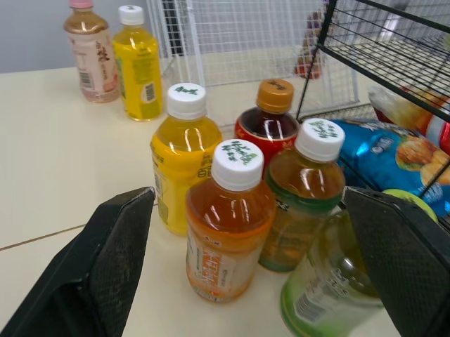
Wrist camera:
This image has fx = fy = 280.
### Can you tell whether the orange tea seen at (x=228, y=225) is broader than 2.9 centimetres? Return a boolean.
True

### Depth estimate for the orange tea seen at (x=228, y=225), please.
Close to 17.3 centimetres.

